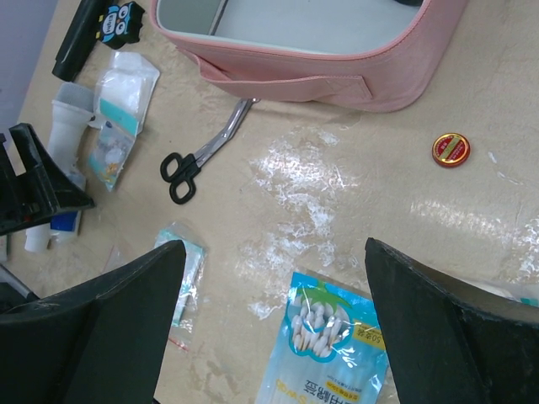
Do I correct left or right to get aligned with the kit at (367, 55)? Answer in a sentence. The kit at (367, 55) lies to the gripper's right.
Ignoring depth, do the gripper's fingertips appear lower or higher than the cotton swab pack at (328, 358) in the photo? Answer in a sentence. In the photo, the gripper's fingertips appear higher than the cotton swab pack at (328, 358).
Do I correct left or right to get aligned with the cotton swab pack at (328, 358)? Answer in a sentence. The cotton swab pack at (328, 358) lies to the gripper's right.
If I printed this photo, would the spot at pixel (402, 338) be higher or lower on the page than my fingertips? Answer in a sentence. The spot at pixel (402, 338) is lower in the photo.
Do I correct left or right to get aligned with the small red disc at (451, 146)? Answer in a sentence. The small red disc at (451, 146) lies to the gripper's right.
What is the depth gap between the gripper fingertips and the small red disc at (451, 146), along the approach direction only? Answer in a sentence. The approach-axis offset between the TCP and the small red disc at (451, 146) is 11.1 centimeters.
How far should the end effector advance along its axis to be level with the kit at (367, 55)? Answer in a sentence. Looking down the gripper's axis, the fingertips are behind the kit at (367, 55) by 12.2 centimeters.
